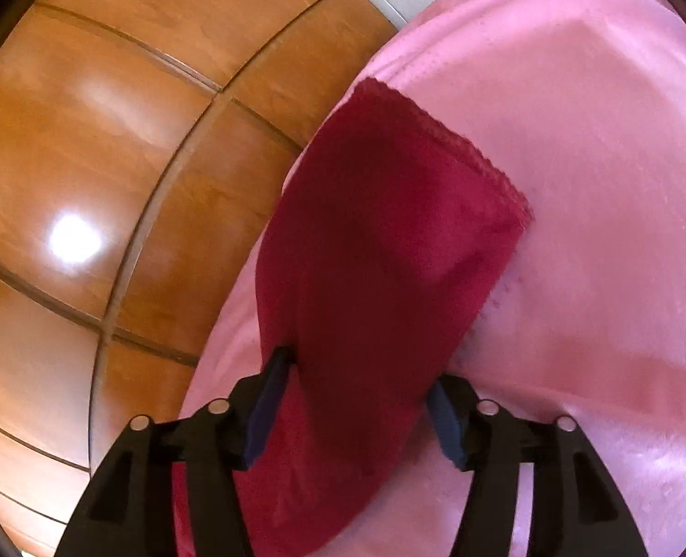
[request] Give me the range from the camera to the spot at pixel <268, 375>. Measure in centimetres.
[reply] 9.6 cm.
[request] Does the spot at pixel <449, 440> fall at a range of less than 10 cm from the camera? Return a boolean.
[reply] True
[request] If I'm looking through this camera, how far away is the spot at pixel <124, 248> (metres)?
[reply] 0.347 m.
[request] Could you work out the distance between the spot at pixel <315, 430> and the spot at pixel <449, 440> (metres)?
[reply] 0.066 m.
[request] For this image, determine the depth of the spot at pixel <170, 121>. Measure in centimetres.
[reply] 33.5 cm.
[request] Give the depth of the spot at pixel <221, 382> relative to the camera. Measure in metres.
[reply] 0.280 m.
